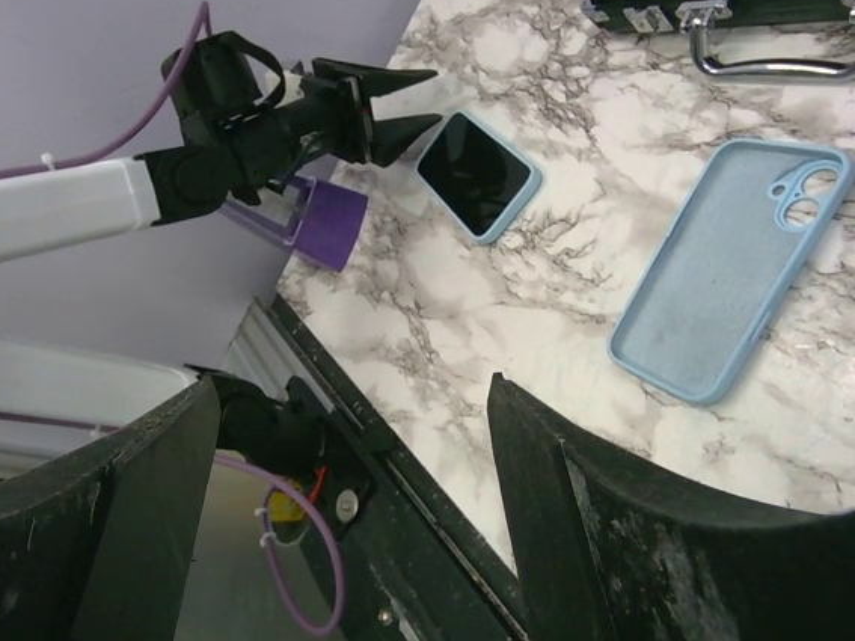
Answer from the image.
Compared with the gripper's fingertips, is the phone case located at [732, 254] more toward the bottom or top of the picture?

top

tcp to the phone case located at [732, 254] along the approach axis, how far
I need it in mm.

161

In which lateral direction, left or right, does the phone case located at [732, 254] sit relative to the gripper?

right

